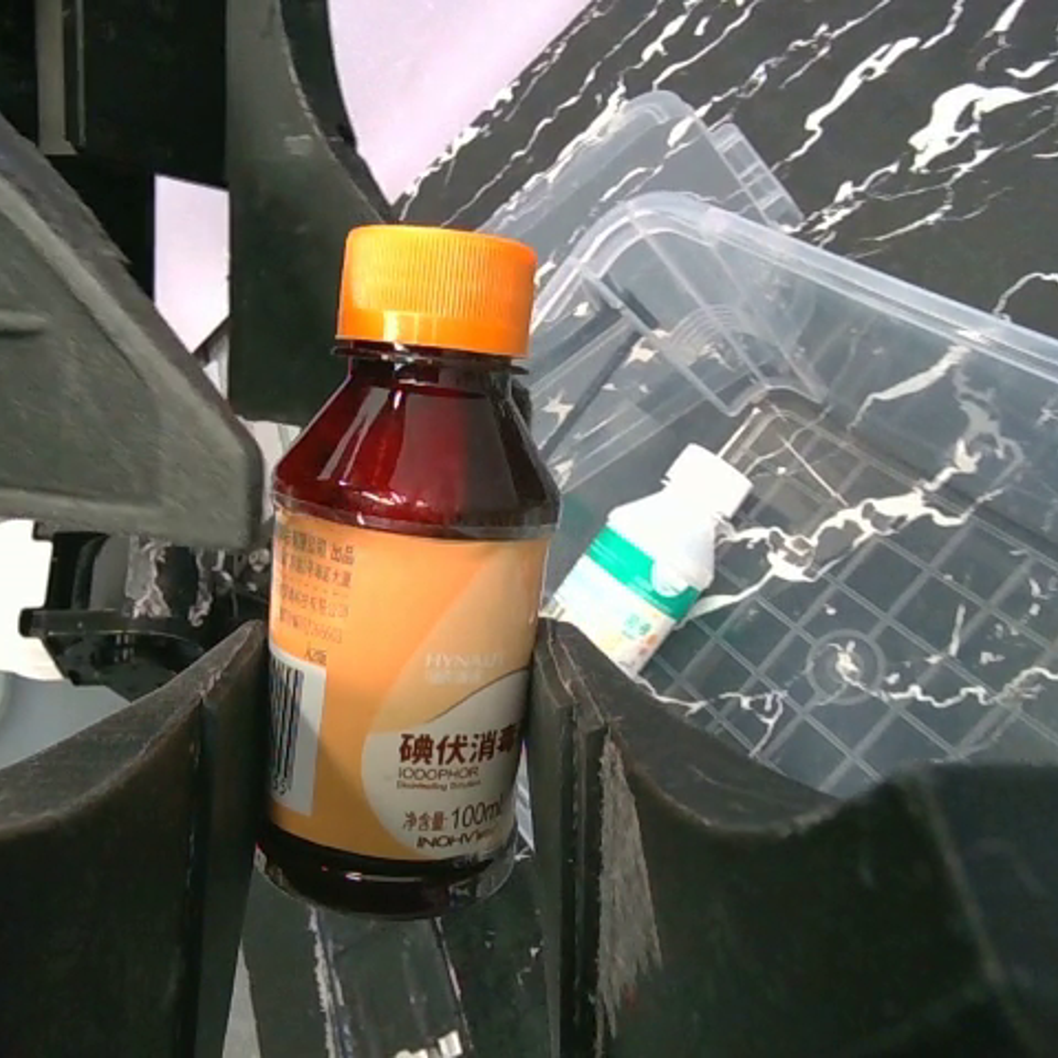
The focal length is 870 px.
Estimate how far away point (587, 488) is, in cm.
39.8
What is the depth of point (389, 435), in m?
0.115
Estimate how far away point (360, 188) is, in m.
0.175
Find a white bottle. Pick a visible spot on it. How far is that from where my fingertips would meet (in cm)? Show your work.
Where the fingertips would meet: at (404, 635), depth ≈ 14.9 cm
White bottle: at (649, 563), depth ≈ 31.5 cm
Ahead = object depth − fingertip depth = 31.5 − 14.9 = 16.6 cm
Right of the fingertips ≈ 8.0 cm
Down from the fingertips ≈ -0.7 cm
Total distance = √(ahead² + right² + down²) = √(16.6² + 8.0² + (-0.7)²) = 18.4 cm
